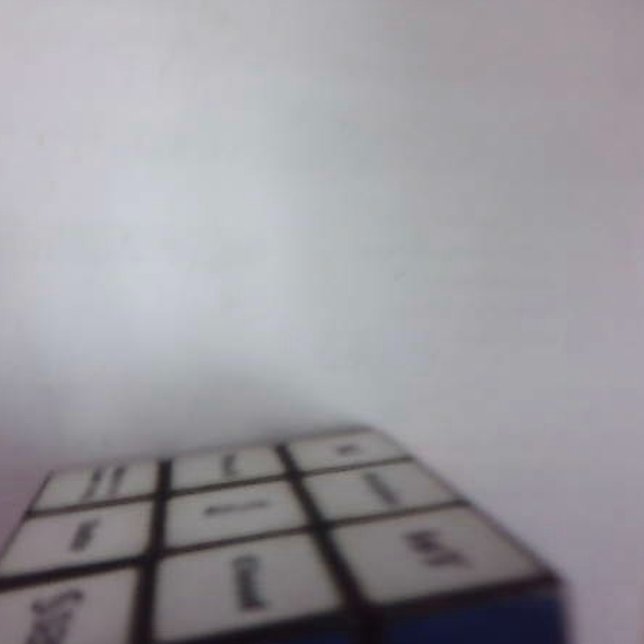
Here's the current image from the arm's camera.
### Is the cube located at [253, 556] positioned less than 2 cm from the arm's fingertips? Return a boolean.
false

